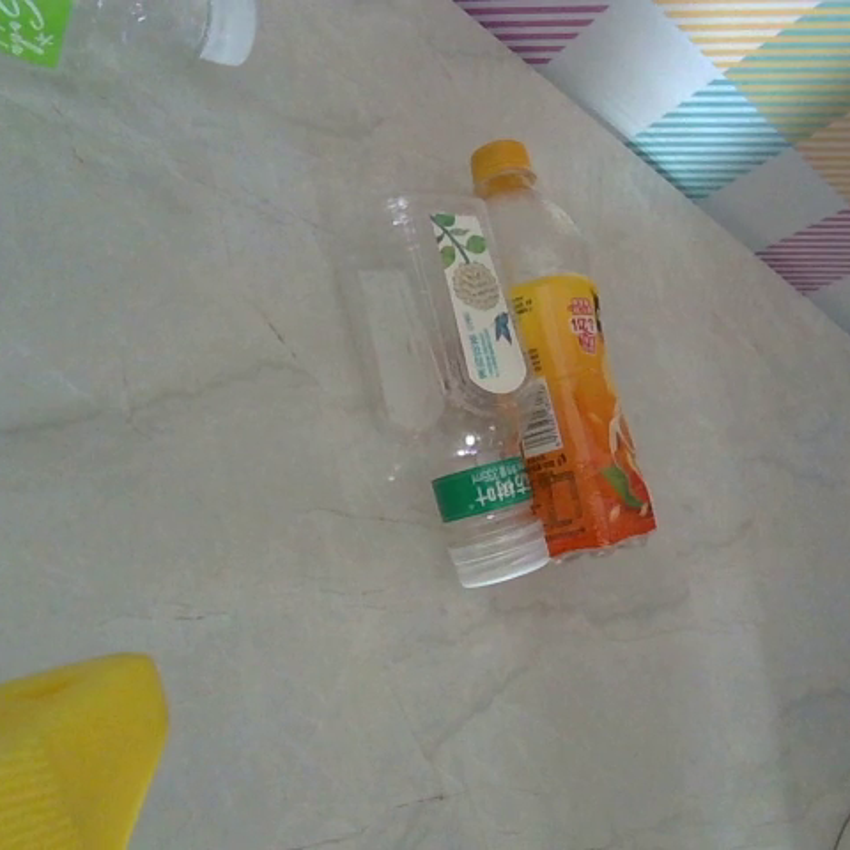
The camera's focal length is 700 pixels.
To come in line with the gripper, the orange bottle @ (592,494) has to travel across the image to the left.
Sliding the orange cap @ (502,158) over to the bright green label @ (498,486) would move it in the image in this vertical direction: down.
